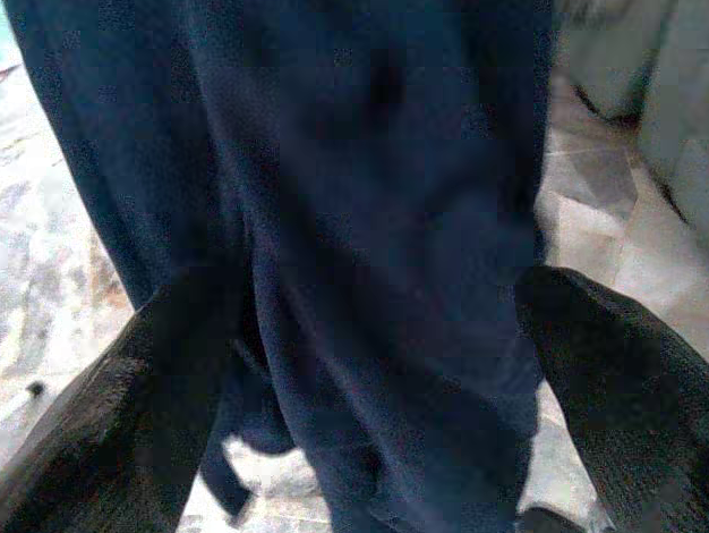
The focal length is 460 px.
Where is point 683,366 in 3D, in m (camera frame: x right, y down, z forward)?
(0.044, 0.013, 0.061)

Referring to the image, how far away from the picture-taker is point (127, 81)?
0.261ft

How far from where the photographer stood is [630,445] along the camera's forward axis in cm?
6.7

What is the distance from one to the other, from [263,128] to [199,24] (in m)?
0.018

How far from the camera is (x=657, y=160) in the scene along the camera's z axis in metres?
0.938

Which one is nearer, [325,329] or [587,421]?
[587,421]

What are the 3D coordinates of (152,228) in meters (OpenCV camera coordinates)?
(-0.042, -0.008, 0.095)

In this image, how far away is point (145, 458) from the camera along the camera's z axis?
0.193ft

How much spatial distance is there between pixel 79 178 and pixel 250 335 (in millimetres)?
48

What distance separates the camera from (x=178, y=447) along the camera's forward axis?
0.066m

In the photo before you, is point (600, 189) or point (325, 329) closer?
point (325, 329)

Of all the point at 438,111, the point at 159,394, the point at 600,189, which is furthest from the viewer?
the point at 600,189

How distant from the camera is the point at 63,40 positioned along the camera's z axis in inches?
3.09

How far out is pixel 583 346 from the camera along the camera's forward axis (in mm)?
78

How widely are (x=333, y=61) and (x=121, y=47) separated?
1.40 inches

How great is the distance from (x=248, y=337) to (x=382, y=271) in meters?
0.034

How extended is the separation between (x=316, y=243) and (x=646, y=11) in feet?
3.403

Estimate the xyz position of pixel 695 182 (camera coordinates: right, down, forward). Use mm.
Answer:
(635, -157, 847)

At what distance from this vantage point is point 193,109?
0.083m

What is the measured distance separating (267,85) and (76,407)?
0.056m

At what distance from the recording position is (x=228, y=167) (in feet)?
0.277

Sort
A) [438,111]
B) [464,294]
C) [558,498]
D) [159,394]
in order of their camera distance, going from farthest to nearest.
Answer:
[558,498]
[464,294]
[438,111]
[159,394]

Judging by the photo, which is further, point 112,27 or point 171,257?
point 171,257
